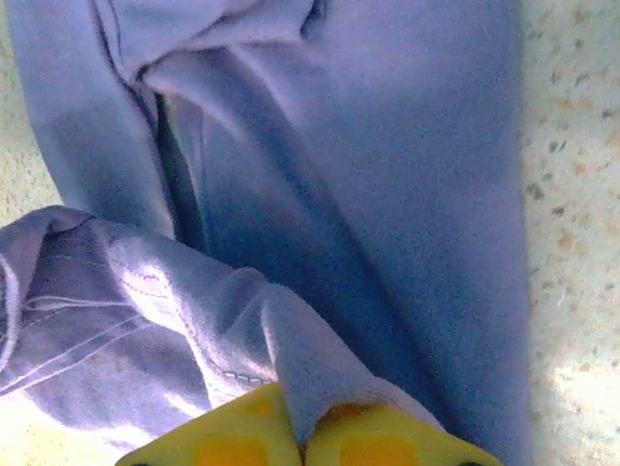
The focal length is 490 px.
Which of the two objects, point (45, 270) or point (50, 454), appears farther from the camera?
point (50, 454)

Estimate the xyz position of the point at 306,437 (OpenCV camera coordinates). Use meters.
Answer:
(-0.001, 0.029, 0.070)

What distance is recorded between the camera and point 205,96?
0.523 ft

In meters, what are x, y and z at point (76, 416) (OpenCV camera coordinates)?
(-0.087, 0.068, 0.179)

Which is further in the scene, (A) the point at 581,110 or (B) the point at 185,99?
(B) the point at 185,99

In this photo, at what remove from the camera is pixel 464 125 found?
13.0 cm

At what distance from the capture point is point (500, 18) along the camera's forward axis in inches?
4.67

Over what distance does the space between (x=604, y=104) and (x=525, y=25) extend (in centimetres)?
2.7

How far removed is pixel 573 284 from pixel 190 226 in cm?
13.4

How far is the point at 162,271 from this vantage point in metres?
0.14

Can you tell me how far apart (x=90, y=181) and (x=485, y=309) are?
0.16 metres

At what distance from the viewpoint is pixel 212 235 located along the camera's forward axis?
184 millimetres

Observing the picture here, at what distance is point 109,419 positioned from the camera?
0.588ft

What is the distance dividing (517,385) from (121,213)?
0.525 ft

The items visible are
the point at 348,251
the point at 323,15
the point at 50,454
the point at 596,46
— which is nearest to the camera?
the point at 596,46

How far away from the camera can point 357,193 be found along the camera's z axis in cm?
14.8

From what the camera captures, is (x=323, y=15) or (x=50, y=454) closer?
(x=323, y=15)

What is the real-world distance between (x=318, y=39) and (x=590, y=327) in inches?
4.35

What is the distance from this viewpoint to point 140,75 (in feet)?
0.57

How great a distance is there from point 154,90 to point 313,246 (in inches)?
3.26

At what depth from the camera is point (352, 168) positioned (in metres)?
0.15

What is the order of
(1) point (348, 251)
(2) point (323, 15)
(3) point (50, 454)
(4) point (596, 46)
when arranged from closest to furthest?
(4) point (596, 46) → (2) point (323, 15) → (1) point (348, 251) → (3) point (50, 454)

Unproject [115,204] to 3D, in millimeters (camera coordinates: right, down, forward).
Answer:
(-81, -12, 202)
